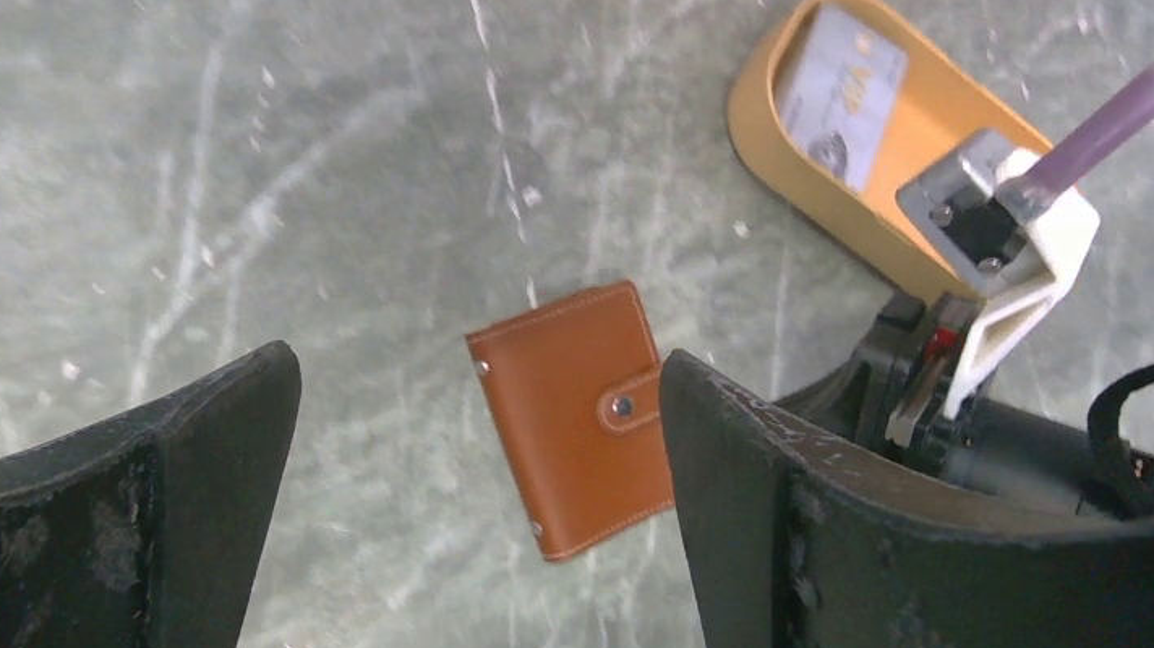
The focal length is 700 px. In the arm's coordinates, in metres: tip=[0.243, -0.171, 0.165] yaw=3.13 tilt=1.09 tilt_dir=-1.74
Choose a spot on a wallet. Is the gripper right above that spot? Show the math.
Wallet: pixel (566, 362)
Where the gripper would land: (380, 375)
Offset right in the picture: about 0.079 m
Offset up in the picture: about 0.008 m
Picture right, in the arm's axes = (cos(yaw), sin(yaw)) = (cos(3.13), sin(3.13)) = (-1.000, 0.012)
Picture up, in the arm's axes = (-sin(yaw), cos(yaw)) = (-0.012, -1.000)
Move = offset right * picture right + offset up * picture up = 0.079 * (-1.000, 0.012) + 0.008 * (-0.012, -1.000) = (-0.079, -0.007) m
Goal = tip + move = (0.243, -0.171) + (-0.079, -0.007) = (0.164, -0.178) m
Distance to move = sqrt((-0.079)^2 + (-0.007)^2) = 0.079 m
Lined up (within 0.02 m)? 0.079 >= 0.02, so no
